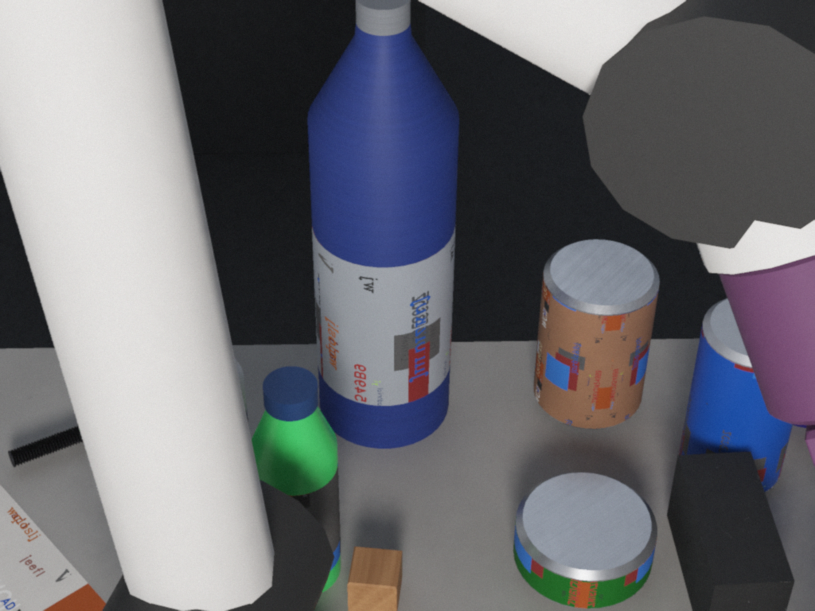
Q1. length the can at pixel (594, 333) please
Answer in a sentence.
A1. End to end, the can at pixel (594, 333) spans about 4.9 in.

Q2. How wide should I open the fingers to get around the can at pixel (594, 333)? Answer in a sentence.
A2. Side to side, the width of the can at pixel (594, 333) is about 2.8 in.

Q3. The bottle at pixel (384, 234) — depth? Answer in a sentence.
A3. From where the picture was taken, the bottle at pixel (384, 234) is about 34.5 in away.

